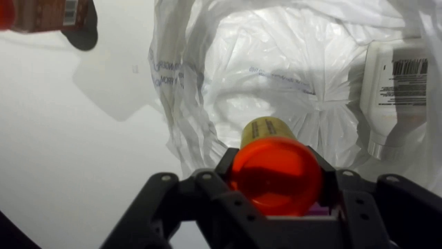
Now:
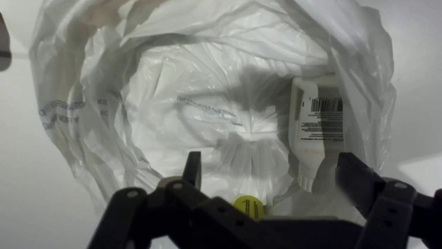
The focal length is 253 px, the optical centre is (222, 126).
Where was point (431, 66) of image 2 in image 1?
out of view
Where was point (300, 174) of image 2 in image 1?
[372, 142]
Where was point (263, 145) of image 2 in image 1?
[333, 114]
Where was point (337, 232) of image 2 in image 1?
on the gripper
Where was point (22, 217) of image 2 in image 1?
[94, 187]
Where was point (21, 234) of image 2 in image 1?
[92, 204]
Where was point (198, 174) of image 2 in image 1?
on the gripper
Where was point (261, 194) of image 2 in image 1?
hidden
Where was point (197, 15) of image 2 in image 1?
out of view
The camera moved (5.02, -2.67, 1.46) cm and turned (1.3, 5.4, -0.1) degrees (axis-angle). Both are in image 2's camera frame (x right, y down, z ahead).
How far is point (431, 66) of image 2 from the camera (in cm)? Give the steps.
Same point in image 1: out of view, so can't triangulate
Depth by eye ~ 22.5 cm
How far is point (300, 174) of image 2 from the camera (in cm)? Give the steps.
Same point in image 1: (372, 142)
Lens distortion: small
With the camera's turn undone = (372, 142) rotated by (-1.3, -5.4, 0.1) degrees = (342, 147)
Parallax in x = 342 - 300 = 42 px
Pixels from centre = 342 - 222 = 120 px
Depth = (focal length * move right - pixels from centre * move ahead) / parallax = (253 * 5.02 - 120 * 1.46) / 42 = (1270.06 - 175.2) / 42 = 1094.86 / 42 = 26.1 cm
